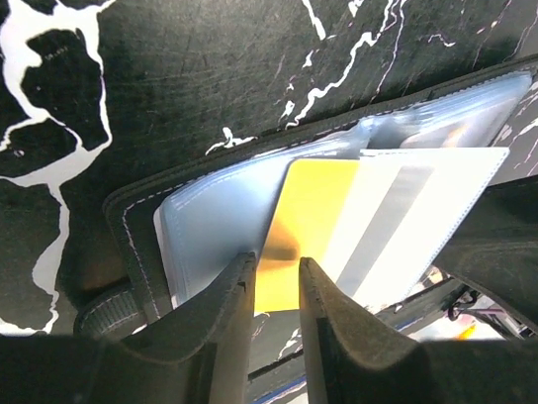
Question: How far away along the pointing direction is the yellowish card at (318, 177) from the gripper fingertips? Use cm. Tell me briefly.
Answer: About 0.5 centimetres, forward only.

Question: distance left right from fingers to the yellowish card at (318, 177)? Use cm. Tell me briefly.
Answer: 1.3 centimetres right to line up with the yellowish card at (318, 177).

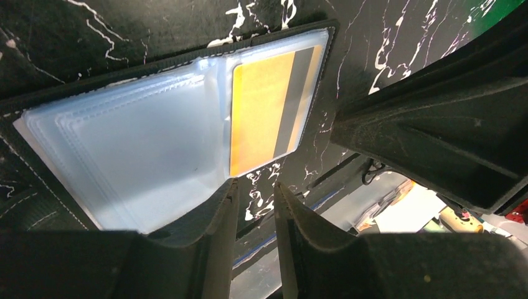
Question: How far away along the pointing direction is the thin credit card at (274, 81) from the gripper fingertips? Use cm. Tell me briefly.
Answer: About 3.9 centimetres, forward only.

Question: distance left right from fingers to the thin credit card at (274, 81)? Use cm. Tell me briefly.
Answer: 1.0 centimetres right to line up with the thin credit card at (274, 81).

